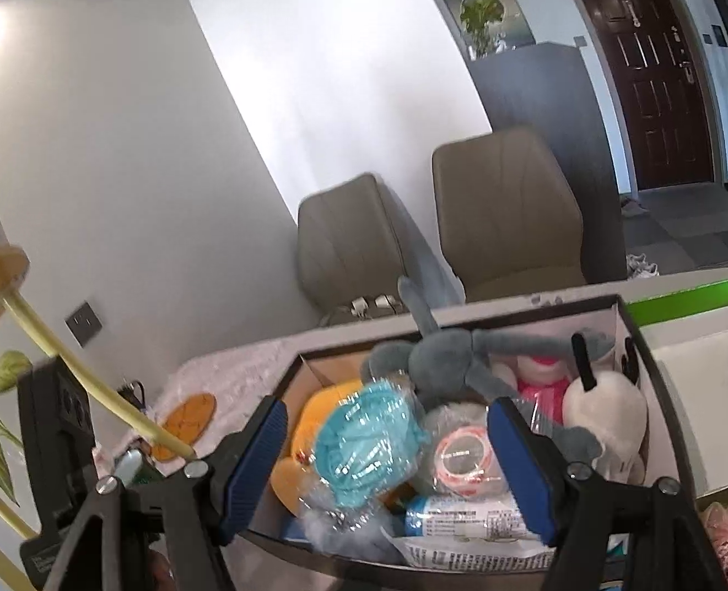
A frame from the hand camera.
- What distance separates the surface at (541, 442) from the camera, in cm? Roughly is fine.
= 8
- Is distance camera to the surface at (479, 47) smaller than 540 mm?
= Nope.
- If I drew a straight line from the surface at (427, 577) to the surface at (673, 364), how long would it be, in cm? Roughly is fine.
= 31
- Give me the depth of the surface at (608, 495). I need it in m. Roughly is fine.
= 0.05
